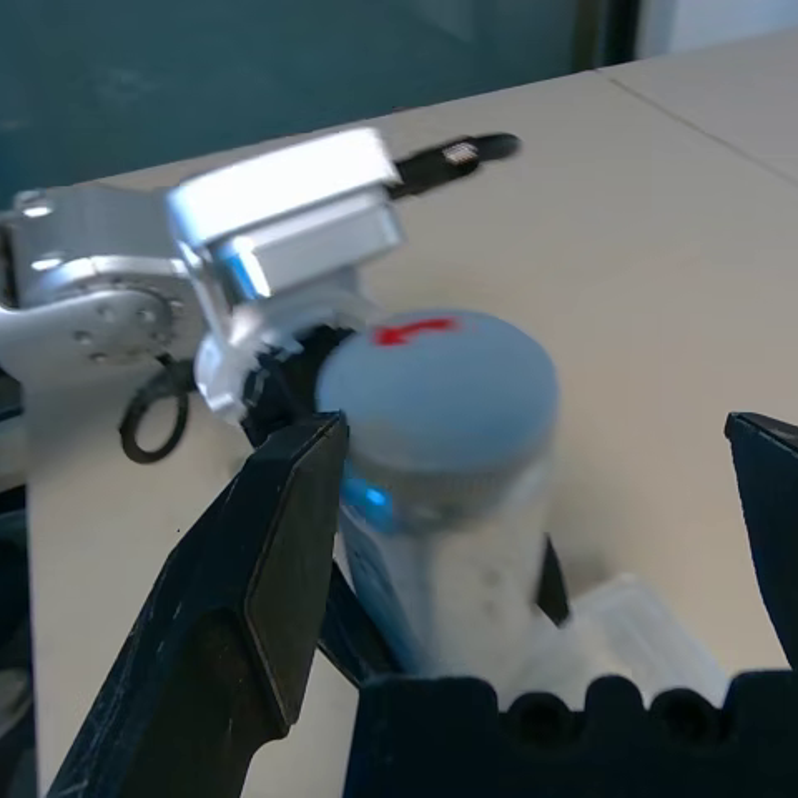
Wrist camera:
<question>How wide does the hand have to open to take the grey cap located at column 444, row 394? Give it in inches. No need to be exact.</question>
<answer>Roughly 2 inches.</answer>
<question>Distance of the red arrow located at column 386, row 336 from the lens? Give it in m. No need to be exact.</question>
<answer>I'd say 0.16 meters.</answer>
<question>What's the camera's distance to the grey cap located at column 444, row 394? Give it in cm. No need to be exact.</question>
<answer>Its depth is about 14 centimeters.</answer>
